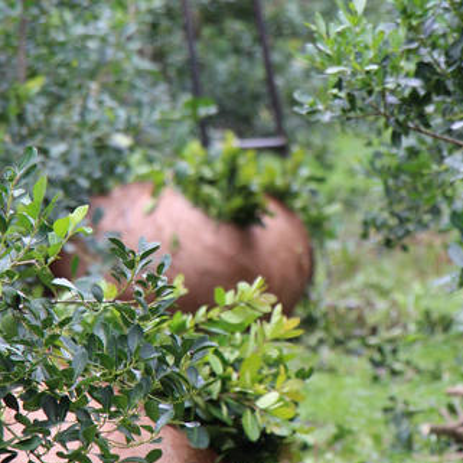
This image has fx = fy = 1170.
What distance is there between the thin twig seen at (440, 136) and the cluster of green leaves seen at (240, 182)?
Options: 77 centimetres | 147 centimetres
147 centimetres

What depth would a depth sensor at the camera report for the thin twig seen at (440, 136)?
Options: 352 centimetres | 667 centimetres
352 centimetres

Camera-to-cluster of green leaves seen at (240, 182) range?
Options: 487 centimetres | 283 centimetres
487 centimetres

